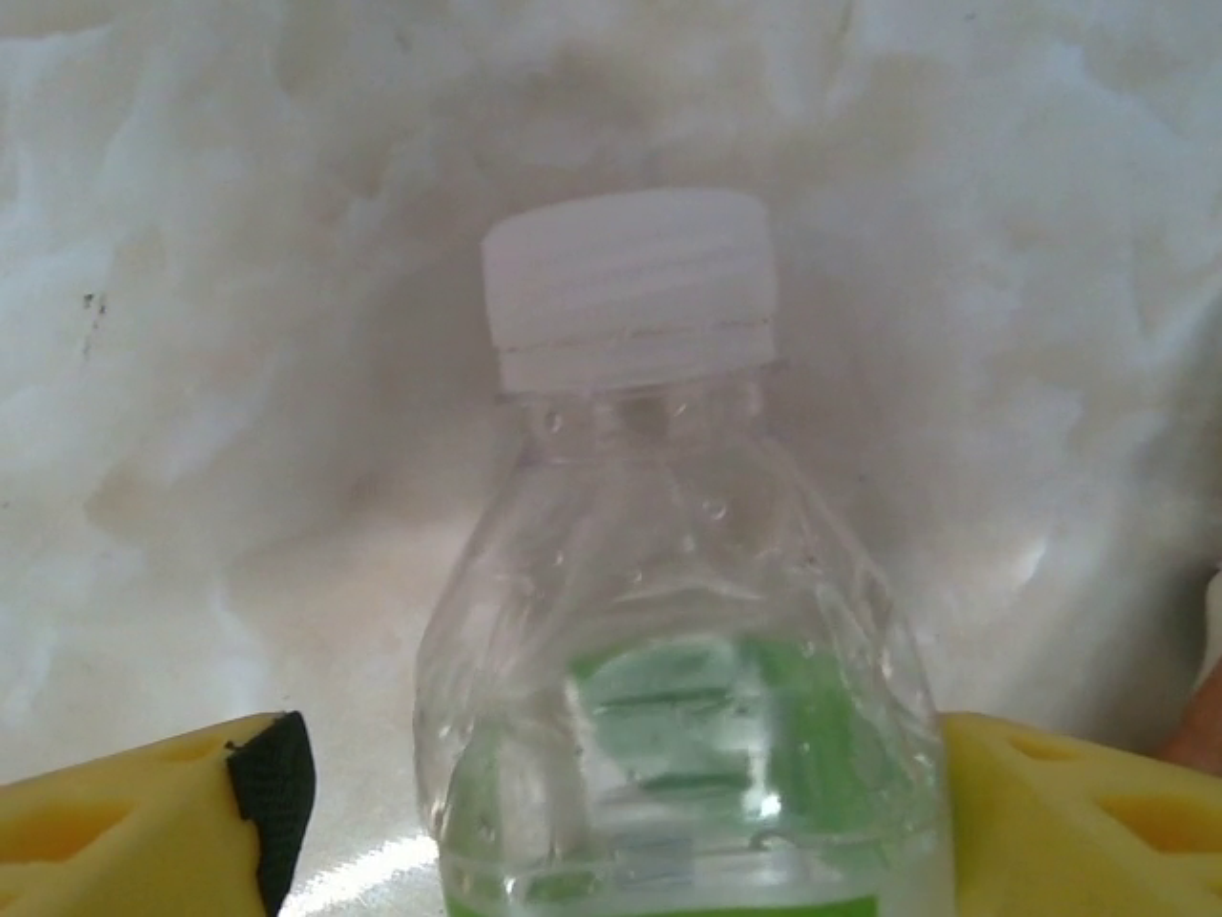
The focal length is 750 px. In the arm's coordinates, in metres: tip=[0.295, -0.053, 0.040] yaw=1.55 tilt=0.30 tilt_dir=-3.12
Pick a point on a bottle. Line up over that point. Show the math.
Bottle: pixel (676, 711)
Going straight down, the gripper lands at: (616, 750)
Offset right in the image: about 0.007 m
Offset up in the image: about 0.010 m
Image right, in the arm's axes = (cos(yaw), sin(yaw)) = (cos(1.55), sin(1.55)) = (0.021, 1.000)
Image up, in the arm's axes = (-sin(yaw), cos(yaw)) = (-1.000, 0.021)
Move = offset right * image right + offset up * image up = 0.007 * (0.021, 1.000) + 0.010 * (-1.000, 0.021) = (-0.010, 0.007) m
Goal = tip + move = (0.295, -0.053) + (-0.010, 0.007) = (0.285, -0.046) m
Length of the move = sqrt((-0.010)^2 + 0.007^2) = 0.012 m
Lined up already (within 0.02 m)? 0.012 < 0.02, so yes
